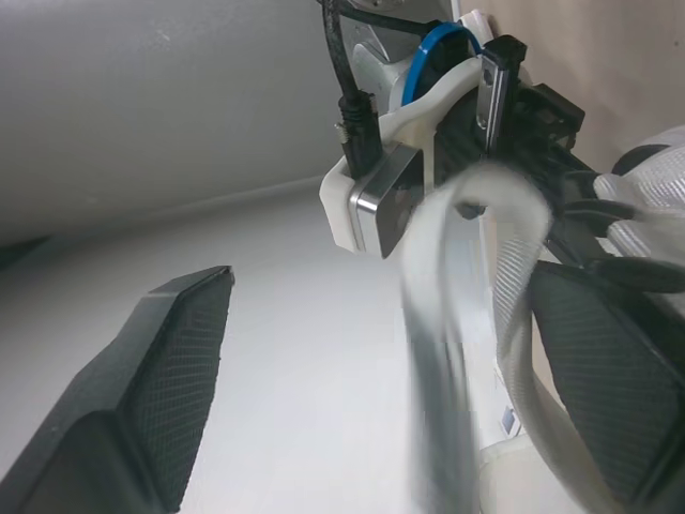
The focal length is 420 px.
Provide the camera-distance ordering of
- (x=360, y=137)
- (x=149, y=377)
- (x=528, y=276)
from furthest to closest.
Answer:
(x=360, y=137), (x=528, y=276), (x=149, y=377)

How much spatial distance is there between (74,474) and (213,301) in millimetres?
38

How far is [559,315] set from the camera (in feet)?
0.28

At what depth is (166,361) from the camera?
0.217 feet

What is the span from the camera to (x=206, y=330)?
0.08m

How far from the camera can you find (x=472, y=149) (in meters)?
0.17

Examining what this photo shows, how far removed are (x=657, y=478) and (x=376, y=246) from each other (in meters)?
0.12

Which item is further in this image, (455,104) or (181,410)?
(455,104)

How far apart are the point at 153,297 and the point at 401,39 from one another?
0.20 m

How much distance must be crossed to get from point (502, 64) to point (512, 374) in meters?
0.10

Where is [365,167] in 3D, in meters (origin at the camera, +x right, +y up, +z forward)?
(0.008, 0.034, 0.164)

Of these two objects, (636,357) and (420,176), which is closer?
(636,357)

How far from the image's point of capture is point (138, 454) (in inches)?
2.39

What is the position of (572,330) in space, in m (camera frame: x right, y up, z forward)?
(0.044, -0.015, 0.081)

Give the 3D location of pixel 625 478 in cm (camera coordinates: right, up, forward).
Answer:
(4.5, -3.6, 6.6)

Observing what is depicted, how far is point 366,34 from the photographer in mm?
235

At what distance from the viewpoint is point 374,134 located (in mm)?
160

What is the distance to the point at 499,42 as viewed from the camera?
14.1 cm

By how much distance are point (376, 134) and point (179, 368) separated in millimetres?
118

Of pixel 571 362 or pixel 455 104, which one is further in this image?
pixel 455 104

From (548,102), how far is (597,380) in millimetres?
130

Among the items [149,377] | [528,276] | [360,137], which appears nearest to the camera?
[149,377]

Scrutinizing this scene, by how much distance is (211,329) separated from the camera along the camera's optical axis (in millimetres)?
85
